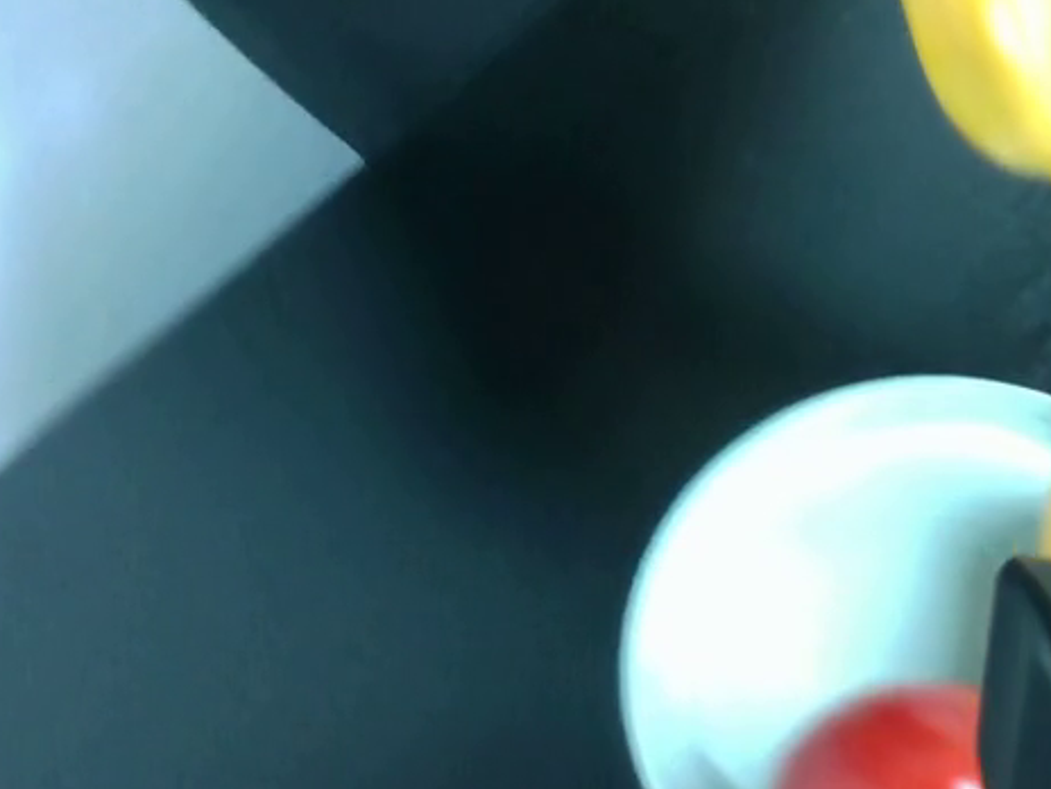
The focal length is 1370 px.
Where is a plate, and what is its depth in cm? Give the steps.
Position in the image: (816, 574)
Edges: (650, 541), (965, 682)
Size in pixels = √((965 - 650)² + (682 - 541)²) = 345 px
Actual size ≈ 10.7 cm
Depth = focal length · actual size / size in pixels = 1370 · 10.7 / 345 = 42.5 cm
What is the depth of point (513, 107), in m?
0.572
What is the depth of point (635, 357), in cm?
50.2
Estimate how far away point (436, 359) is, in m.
0.528
